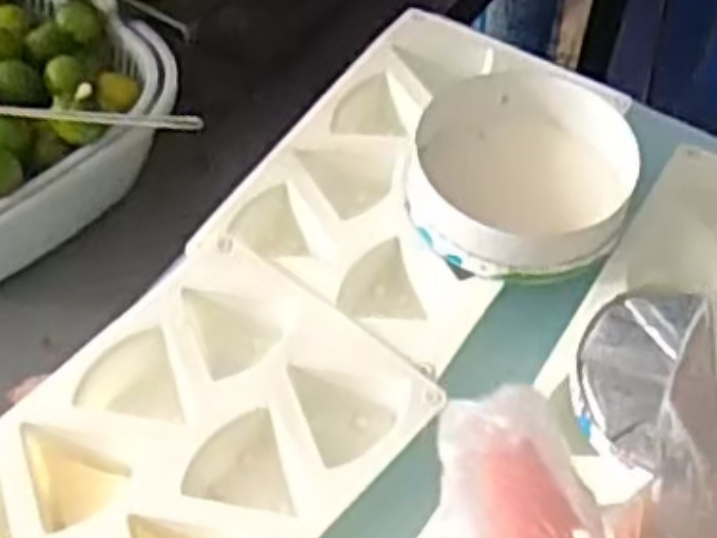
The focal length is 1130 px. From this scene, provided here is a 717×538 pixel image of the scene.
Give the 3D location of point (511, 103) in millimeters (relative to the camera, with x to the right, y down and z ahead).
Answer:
(82, -89, 615)

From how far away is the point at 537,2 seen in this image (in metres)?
1.140

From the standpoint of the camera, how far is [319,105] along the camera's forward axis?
0.625 metres

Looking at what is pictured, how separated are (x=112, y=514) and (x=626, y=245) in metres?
0.287

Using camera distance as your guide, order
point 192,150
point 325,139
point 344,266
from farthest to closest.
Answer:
point 192,150 → point 325,139 → point 344,266

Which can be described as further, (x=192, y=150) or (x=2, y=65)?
(x=192, y=150)

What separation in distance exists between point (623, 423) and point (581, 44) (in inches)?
28.95

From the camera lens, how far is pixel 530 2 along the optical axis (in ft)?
3.741

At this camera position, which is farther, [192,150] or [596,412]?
[192,150]

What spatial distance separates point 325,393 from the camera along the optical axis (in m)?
0.525

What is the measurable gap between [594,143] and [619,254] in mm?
58

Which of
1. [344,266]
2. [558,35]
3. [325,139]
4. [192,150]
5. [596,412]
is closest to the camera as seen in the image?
[596,412]

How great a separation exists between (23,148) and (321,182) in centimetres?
15.7

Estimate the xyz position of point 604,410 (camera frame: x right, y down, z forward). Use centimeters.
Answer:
(10.7, 6.2, 49.0)

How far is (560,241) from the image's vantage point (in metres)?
0.538

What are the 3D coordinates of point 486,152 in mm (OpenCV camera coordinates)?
(67, -61, 602)

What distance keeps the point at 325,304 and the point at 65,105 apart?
0.182 meters

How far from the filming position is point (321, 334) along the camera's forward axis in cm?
53.1

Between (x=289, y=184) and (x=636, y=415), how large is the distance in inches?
8.44

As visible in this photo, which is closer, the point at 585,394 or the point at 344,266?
the point at 585,394

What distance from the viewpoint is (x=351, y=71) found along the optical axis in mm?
639

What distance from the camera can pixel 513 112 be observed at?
0.613 meters

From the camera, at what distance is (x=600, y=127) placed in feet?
1.903
